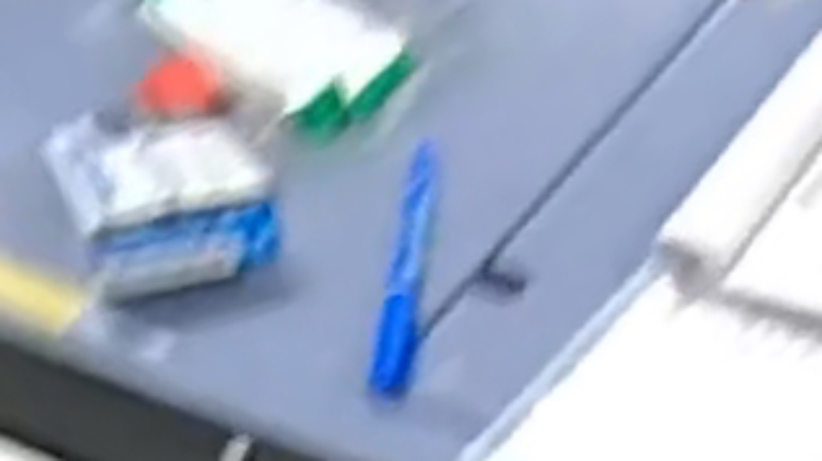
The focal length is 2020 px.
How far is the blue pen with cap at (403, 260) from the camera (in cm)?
72.1
